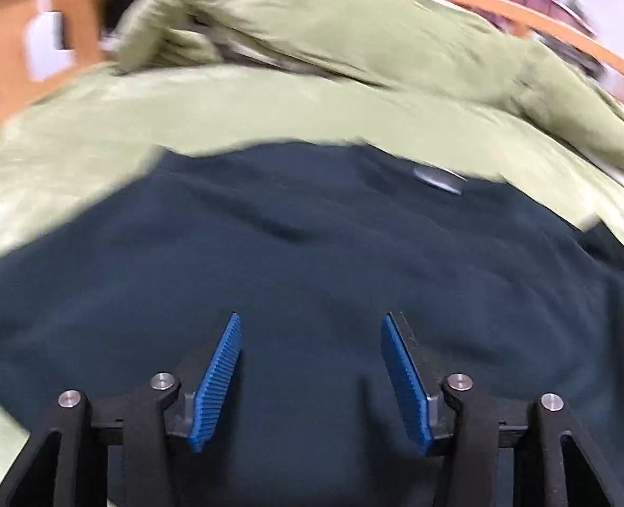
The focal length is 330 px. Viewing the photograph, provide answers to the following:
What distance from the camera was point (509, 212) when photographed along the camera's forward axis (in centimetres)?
29.1

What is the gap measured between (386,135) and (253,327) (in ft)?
1.050

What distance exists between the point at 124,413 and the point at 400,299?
0.182 metres

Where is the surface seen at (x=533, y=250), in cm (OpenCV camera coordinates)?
(20.5, 0.0, 25.3)

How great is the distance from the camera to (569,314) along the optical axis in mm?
201

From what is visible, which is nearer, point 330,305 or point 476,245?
point 330,305

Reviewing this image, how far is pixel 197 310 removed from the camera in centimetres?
19.1

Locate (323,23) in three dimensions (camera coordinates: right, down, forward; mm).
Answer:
(23, -450, 527)

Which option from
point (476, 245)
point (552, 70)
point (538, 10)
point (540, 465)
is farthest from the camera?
point (538, 10)

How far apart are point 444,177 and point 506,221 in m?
0.084

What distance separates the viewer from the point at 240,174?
299 millimetres

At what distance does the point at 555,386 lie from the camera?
16.0 cm

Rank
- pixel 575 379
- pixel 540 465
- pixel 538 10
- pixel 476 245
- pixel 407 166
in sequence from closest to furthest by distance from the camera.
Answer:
pixel 540 465 < pixel 575 379 < pixel 476 245 < pixel 407 166 < pixel 538 10

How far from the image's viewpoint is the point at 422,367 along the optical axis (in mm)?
85

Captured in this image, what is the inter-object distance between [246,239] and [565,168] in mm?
502

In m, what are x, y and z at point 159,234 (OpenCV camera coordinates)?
(-0.119, -0.013, 0.236)

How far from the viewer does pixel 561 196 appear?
34.4cm

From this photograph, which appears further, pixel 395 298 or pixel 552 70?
pixel 552 70

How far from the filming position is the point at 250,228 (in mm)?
254

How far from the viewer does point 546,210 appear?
0.299 metres

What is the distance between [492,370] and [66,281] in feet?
0.953

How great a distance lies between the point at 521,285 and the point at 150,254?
287 millimetres

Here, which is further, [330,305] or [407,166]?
[407,166]
